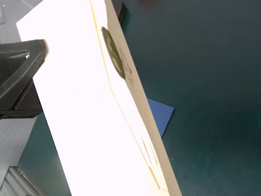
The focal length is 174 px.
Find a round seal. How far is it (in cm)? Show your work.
Location: (112, 48)
Opposite edges: (103, 27), (124, 79)
Size in pixels = sqrt((124 - 103)^2 + (79 - 27)^2) = 56 px
True size ≈ 4.9 cm
Distance from the camera = focal length * true size / size in pixels = 174 * 4.9 / 56 = 15.2 cm
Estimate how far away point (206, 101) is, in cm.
30.3
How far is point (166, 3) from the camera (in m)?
0.437
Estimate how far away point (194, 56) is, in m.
0.344
